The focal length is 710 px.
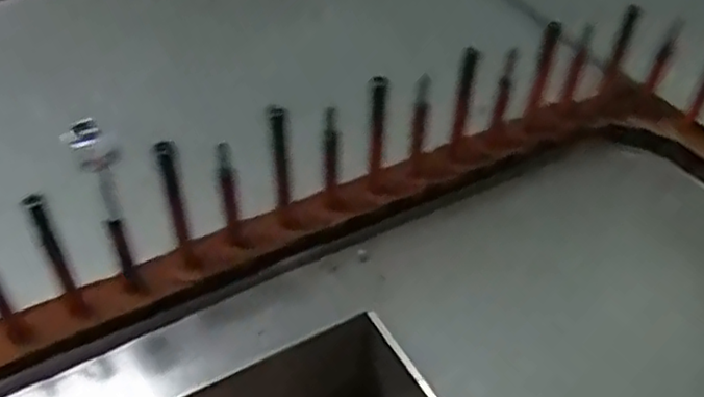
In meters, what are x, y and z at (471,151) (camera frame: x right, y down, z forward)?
(0.137, -0.054, 0.822)

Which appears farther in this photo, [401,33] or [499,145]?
[401,33]

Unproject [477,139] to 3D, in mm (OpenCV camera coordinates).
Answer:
(144, -68, 820)

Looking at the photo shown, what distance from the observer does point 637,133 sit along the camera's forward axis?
83.7 centimetres

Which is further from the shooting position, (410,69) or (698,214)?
(410,69)

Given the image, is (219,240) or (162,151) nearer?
(162,151)

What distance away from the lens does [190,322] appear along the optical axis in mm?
681

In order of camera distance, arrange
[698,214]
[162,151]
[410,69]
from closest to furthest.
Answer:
[162,151] → [698,214] → [410,69]

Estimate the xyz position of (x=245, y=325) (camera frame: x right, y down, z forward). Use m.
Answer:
(-0.102, 0.121, 0.681)

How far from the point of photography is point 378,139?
71.4 cm

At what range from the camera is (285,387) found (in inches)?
27.57

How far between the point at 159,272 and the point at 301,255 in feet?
0.480

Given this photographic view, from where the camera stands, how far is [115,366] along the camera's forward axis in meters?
0.756

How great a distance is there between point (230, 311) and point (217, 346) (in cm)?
4.0

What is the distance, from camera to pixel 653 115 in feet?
2.806

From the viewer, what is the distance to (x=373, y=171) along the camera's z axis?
2.439ft

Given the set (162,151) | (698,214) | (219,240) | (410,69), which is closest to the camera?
(162,151)

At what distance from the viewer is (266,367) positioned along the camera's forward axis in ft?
2.288

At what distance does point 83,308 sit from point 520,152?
527 millimetres

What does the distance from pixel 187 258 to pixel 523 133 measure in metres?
0.425

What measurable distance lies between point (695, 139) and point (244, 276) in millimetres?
530

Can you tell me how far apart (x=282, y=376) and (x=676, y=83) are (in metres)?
0.579

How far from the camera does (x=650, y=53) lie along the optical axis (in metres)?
0.854
